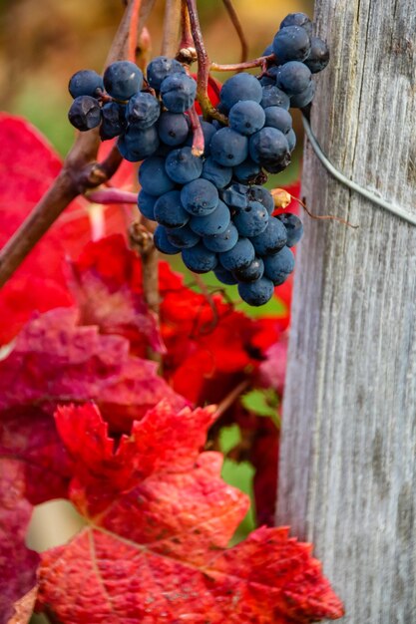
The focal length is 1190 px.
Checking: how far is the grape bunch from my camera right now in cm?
38.5 cm
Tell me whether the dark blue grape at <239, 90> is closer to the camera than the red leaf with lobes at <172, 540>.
Yes
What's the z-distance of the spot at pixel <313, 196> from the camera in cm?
46.7 cm
